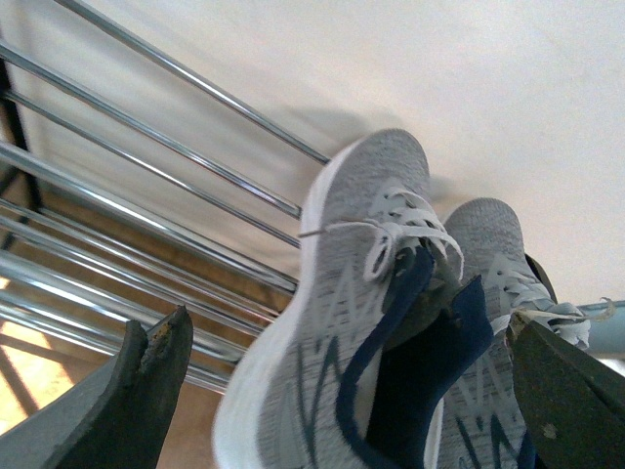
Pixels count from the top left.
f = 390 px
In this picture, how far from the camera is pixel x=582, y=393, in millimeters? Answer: Roughly 74 mm.
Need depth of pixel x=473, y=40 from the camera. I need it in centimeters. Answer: I'd say 24.6 cm.
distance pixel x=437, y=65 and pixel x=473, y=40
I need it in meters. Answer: That's roughly 0.025 m.
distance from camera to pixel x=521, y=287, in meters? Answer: Roughly 0.284 m from the viewpoint.
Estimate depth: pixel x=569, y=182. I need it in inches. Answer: Close to 13.6 in.
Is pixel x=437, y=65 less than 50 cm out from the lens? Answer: yes
